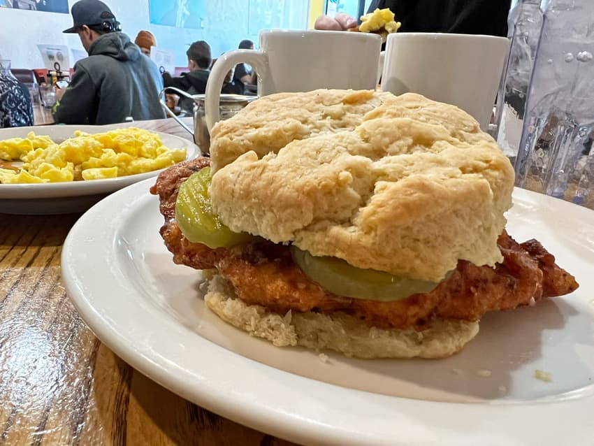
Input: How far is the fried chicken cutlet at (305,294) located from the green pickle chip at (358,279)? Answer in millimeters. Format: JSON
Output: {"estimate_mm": 20}
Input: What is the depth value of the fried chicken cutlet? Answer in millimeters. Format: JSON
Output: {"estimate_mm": 193}
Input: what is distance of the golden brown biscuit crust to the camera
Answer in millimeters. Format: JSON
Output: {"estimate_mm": 190}
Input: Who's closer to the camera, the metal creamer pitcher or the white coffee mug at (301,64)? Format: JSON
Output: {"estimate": "white coffee mug"}
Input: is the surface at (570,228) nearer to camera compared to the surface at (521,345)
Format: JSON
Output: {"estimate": false}
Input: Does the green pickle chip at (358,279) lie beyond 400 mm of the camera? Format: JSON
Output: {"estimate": false}
